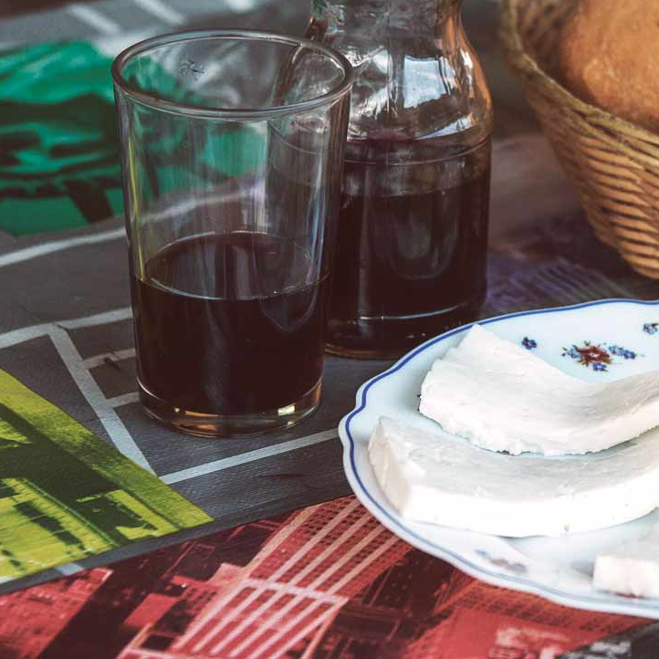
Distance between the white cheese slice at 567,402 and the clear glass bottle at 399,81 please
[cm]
Roughly 11.7 cm.
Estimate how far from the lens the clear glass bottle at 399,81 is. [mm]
Roughly 698 mm.
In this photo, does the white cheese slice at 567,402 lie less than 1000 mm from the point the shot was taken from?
Yes.
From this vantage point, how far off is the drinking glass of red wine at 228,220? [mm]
Roughly 653 mm.
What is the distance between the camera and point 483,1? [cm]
Roughly 101.2 cm.
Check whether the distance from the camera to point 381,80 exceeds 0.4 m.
Yes.
